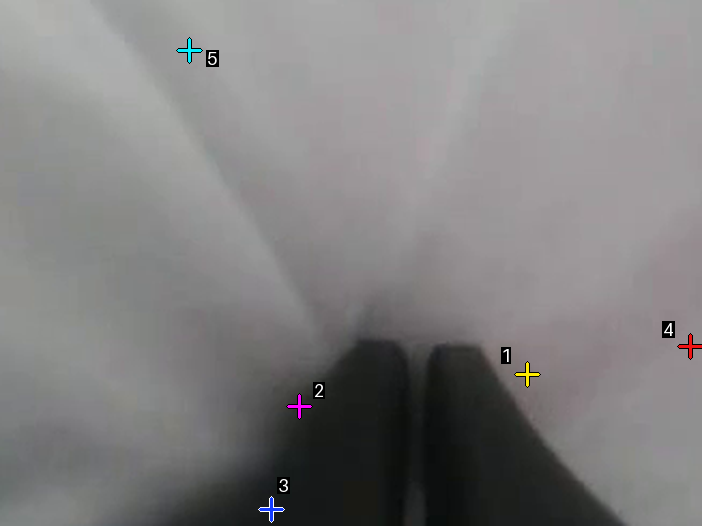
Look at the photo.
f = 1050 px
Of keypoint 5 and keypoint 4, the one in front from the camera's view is keypoint 5.
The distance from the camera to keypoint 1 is fifteen centimetres.
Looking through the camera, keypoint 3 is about eight centimetres away.
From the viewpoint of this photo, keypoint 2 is thirteen centimetres away.
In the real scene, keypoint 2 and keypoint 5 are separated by four centimetres, point to point.
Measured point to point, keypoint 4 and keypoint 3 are ten centimetres apart.
